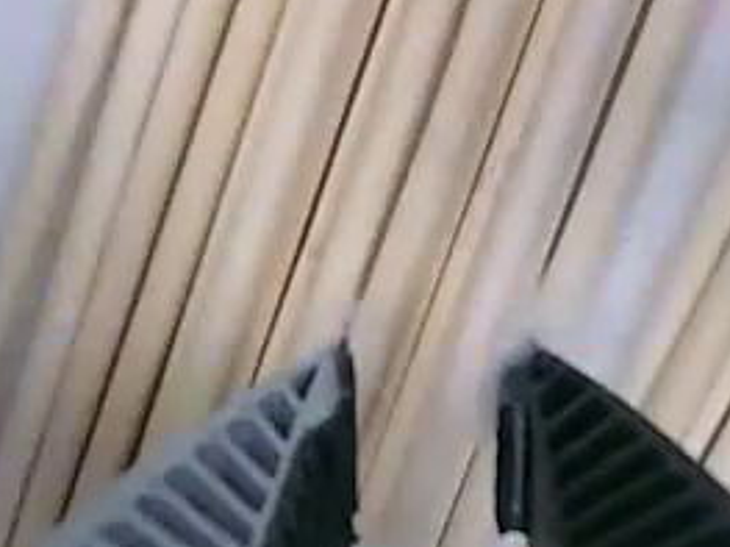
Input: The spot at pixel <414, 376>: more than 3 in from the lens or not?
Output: yes
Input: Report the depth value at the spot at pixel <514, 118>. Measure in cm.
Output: 14.8 cm
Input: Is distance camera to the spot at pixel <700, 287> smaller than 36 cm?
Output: yes
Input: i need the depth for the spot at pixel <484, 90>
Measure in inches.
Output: 5.8 in
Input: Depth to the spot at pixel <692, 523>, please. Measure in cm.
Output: 10.8 cm
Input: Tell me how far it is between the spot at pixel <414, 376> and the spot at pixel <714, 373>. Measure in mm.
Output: 37 mm
